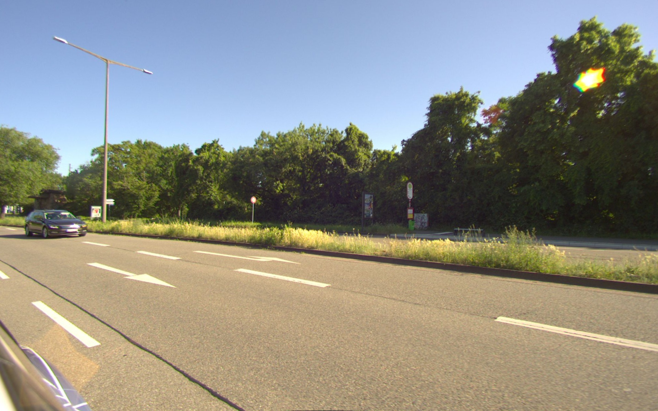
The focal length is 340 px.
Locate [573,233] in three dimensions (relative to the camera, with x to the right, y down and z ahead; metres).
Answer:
(16.57, 1.90, 22.66)

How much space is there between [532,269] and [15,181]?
44.4m

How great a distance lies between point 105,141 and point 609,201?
108 ft

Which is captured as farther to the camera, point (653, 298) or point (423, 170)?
point (423, 170)

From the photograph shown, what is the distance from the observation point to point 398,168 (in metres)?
31.3

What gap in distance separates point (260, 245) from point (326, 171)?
25.3m

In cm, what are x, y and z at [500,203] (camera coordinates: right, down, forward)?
(1312, -3, 2547)

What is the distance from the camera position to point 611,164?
20.0 metres

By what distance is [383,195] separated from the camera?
31521 mm

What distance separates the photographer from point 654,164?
18557 mm

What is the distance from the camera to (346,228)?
113 feet

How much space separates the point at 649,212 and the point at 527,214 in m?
6.28

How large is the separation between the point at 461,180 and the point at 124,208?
63.9 meters

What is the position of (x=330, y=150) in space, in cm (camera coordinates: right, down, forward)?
(70, -588, 3834)

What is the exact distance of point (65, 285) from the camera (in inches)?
315

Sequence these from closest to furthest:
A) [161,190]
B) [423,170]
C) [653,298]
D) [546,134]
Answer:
[653,298], [546,134], [423,170], [161,190]

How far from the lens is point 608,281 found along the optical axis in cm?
676

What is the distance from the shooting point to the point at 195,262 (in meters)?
11.6

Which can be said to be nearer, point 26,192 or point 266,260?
point 266,260

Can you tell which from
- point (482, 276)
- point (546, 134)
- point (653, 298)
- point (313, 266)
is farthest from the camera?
point (546, 134)

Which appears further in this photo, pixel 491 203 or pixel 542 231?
pixel 491 203

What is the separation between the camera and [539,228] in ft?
78.3

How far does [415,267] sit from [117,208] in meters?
71.7
